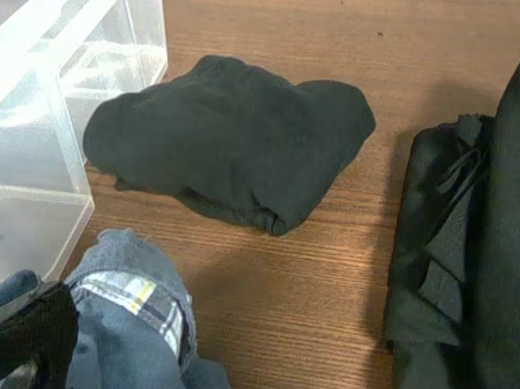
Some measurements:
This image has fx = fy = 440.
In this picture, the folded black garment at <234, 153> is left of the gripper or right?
left
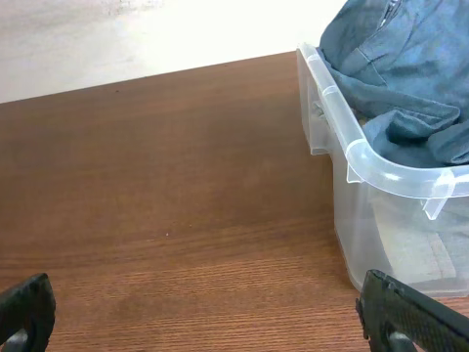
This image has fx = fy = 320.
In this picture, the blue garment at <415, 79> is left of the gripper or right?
right
